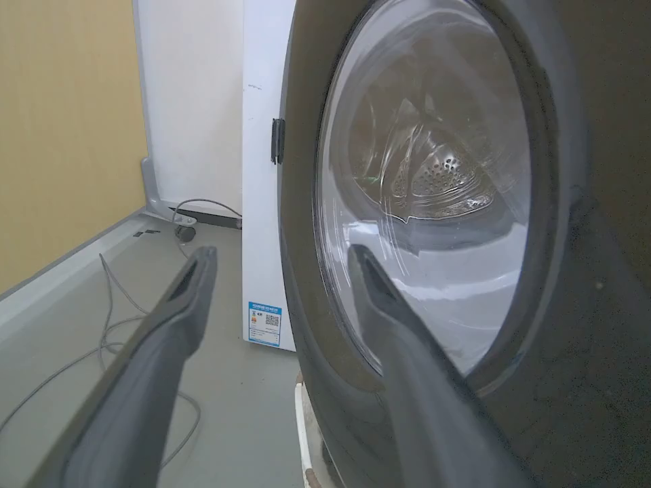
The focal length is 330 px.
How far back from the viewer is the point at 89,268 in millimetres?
915

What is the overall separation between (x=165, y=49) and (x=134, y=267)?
66.7cm

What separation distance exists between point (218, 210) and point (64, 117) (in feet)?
1.787

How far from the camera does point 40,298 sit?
2.546ft

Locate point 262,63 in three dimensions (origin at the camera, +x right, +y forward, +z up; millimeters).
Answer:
(-86, 435, 245)

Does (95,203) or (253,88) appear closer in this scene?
(253,88)

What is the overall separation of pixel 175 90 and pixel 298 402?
982 millimetres

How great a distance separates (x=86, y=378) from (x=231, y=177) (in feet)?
2.378

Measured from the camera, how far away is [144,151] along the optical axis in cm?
104.1

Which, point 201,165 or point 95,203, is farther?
point 201,165

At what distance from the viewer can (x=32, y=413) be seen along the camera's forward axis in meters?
0.538

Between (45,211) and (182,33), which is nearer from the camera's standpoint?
(45,211)

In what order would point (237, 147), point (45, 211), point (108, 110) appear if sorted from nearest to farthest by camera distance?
1. point (45, 211)
2. point (108, 110)
3. point (237, 147)

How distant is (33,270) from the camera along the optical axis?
2.412ft

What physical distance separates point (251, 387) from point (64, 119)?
30.55 inches

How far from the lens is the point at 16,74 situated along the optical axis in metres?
0.596

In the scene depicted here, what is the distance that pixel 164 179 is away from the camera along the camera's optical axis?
3.751ft

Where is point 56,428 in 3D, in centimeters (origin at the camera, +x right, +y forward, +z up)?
(-46.6, 52.1, -32.3)

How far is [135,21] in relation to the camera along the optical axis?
88.3 centimetres

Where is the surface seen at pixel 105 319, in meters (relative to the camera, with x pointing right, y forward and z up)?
(-0.537, 0.756, -0.187)

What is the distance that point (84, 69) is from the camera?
0.756m

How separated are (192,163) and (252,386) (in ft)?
2.583

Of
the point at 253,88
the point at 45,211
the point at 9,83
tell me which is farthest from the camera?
the point at 45,211
